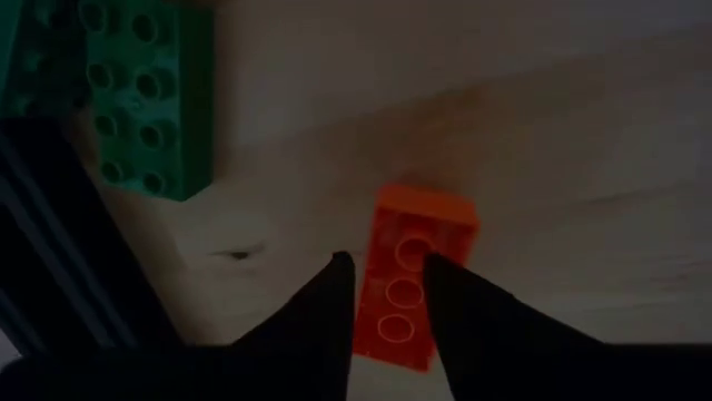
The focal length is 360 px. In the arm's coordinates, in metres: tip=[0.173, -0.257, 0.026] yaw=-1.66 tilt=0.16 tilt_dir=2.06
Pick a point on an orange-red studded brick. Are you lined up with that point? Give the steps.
Orange-red studded brick: at (411, 273)
Going straight down, the gripper lands at: (392, 261)
Error right in the image ≈ 0.006 m
Error up in the image ≈ -0.003 m
Image right, in the arm's axes = (cos(yaw), sin(yaw)) = (cos(-1.66), sin(-1.66)) = (-0.089, -0.996)
Image up, in the arm's axes = (-sin(yaw), cos(yaw)) = (0.996, -0.089)
Move = error right * image right + error up * image up = 0.006 * (-0.089, -0.996) + (-0.003) * (0.996, -0.089) = (-0.004, -0.006) m
Goal = tip + move = (0.173, -0.257) + (-0.004, -0.006) = (0.169, -0.263) m
Length of the move = sqrt((-0.004)^2 + (-0.006)^2) = 0.007 m
Lined up (within 0.02 m)? 0.007 < 0.02, so yes
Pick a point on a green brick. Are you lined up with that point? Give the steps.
Green brick: at (146, 100)
Going straight down, the gripper lands at: (392, 261)
Error right in the image ≈ -0.080 m
Error up in the image ≈ 0.045 m
Image right, in the arm's axes = (cos(yaw), sin(yaw)) = (cos(-1.66), sin(-1.66)) = (-0.089, -0.996)
Image up, in the arm's axes = (-sin(yaw), cos(yaw)) = (0.996, -0.089)
Move = error right * image right + error up * image up = -0.080 * (-0.089, -0.996) + 0.045 * (0.996, -0.089) = (0.052, 0.076) m
Goal = tip + move = (0.173, -0.257) + (0.052, 0.076) = (0.225, -0.181) m
Length of the move = sqrt(0.052^2 + 0.076^2) = 0.092 m
Lined up (within 0.02 m)? 0.092 >= 0.02, so no
